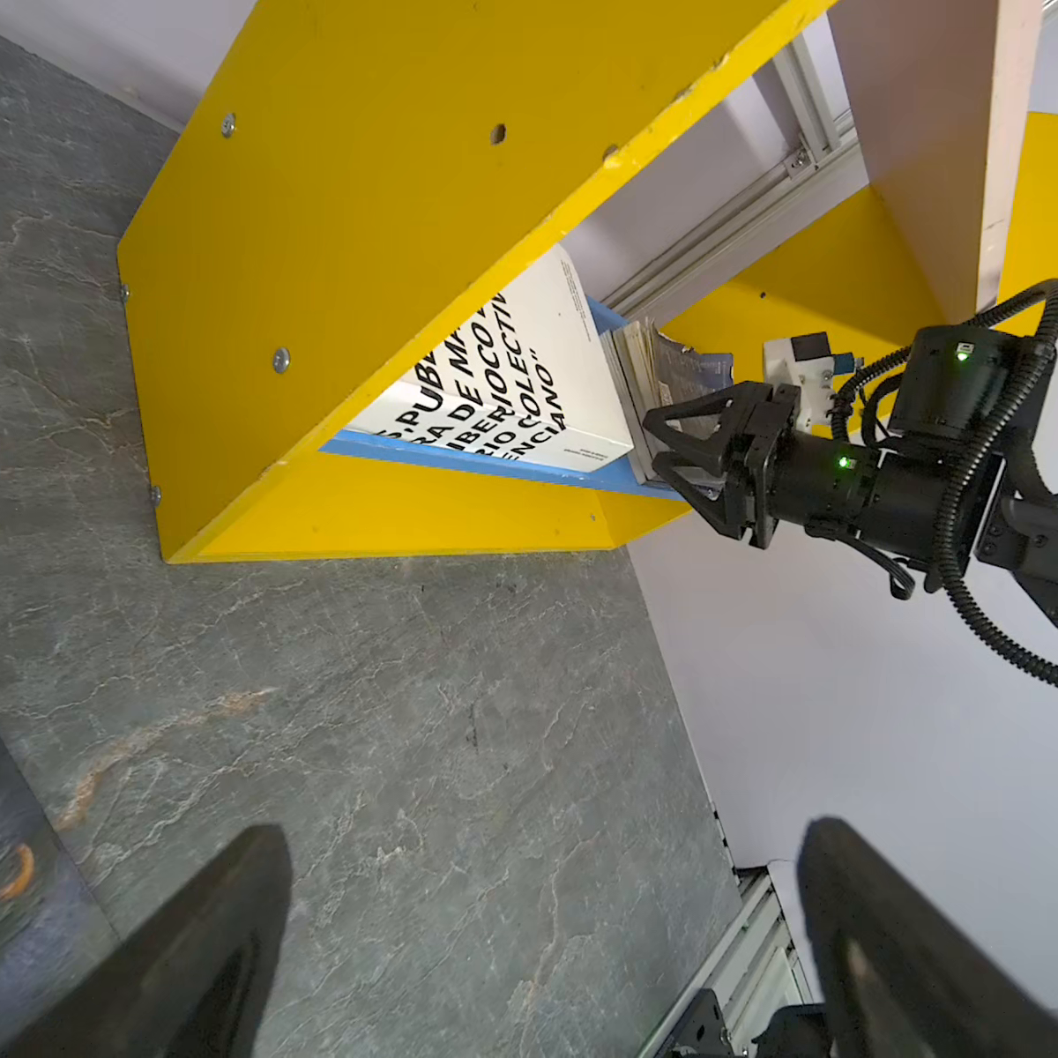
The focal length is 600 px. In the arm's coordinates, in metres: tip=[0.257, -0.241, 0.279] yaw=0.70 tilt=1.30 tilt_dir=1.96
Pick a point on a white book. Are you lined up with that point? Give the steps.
White book: pixel (514, 387)
Where the gripper would land if it went straight down: (23, 978)
Offset right in the picture ≈ 0.067 m
Offset up in the picture ≈ 0.234 m
Picture right, in the arm's axes = (cos(yaw), sin(yaw)) = (cos(0.70), sin(0.70)) = (0.765, 0.644)
Picture up, in the arm's axes = (-sin(yaw), cos(yaw)) = (-0.644, 0.765)
Move = offset right × picture right + offset up × picture up = 0.067 × (0.765, 0.644) + 0.234 × (-0.644, 0.765) = (-0.099, 0.222) m
Goal = tip + move = (0.257, -0.241) + (-0.099, 0.222) = (0.158, -0.019) m
Distance to move = √((-0.099)² + 0.222²) = 0.243 m
Lined up (within 0.02 m)? 0.243 ≥ 0.02, so no
